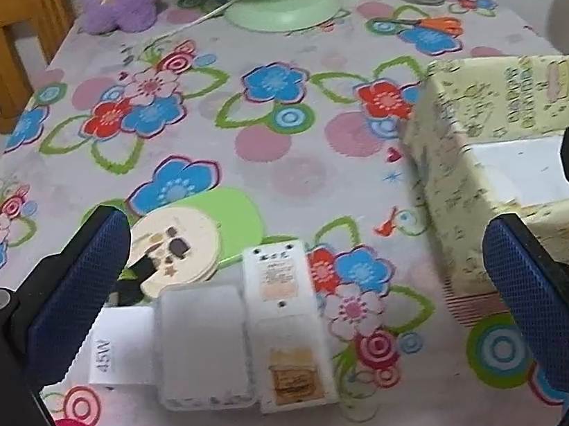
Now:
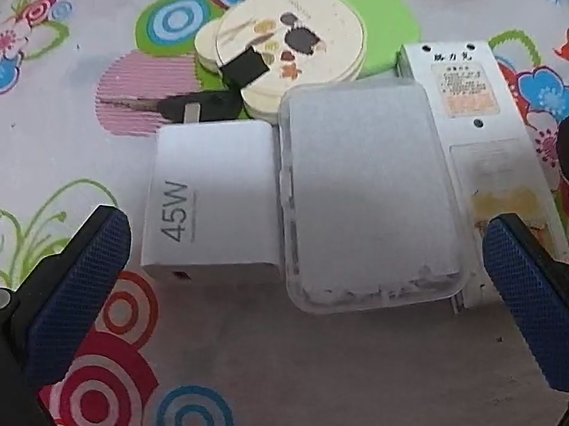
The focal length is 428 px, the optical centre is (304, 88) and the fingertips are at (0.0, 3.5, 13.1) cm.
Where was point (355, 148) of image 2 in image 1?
[195, 325]
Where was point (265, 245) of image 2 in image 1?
[150, 375]
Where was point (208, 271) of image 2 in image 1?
[123, 387]
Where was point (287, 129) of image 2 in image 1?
[161, 313]
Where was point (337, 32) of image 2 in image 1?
[200, 241]
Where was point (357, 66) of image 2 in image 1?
[210, 267]
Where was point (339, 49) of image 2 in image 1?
[200, 255]
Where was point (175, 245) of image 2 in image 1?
[104, 374]
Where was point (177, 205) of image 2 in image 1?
[104, 353]
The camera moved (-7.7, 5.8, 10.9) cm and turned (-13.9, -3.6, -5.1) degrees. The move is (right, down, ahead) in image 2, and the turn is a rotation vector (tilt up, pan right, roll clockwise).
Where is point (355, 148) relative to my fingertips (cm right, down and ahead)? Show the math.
In image 1: (195, 325)
Lens distortion: too large to triangulate
Estimated depth ≈ 14.5 cm
Right of the camera = (x - centre x) · depth / focal length = (355 - 304) · 14.5 / 428 = 1.7 cm
Down from the camera = (y - centre y) · depth / focal length = (148 - 88) · 14.5 / 428 = 2.0 cm
Offset = (right, down, depth) - fingertips = (1.7, 2.0, 14.5) - (0.0, 3.5, 13.1) = (1.7, -1.5, 1.4) cm
Is that point where the fingertips would close? no
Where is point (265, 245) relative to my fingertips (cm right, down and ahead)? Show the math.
In image 1: (150, 375)
Lens distortion: too large to triangulate
Estimated depth ≈ 12.5 cm
Right of the camera ≈ -1.2 cm
Down from the camera ≈ 4.8 cm
Offset = (right, down, depth) - fingertips = (-1.2, 4.8, 12.5) - (0.0, 3.5, 13.1) = (-1.2, 1.3, -0.6) cm
Is that point where the fingertips would close? maybe
